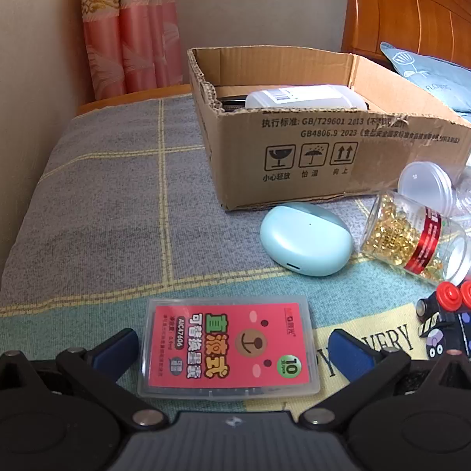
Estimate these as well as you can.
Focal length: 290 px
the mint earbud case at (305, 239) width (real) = 5.9 centimetres
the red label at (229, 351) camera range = 13.7 centimetres
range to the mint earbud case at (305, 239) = 16.5 centimetres
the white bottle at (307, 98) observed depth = 16.8 centimetres
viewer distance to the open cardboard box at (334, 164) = 18.7 centimetres
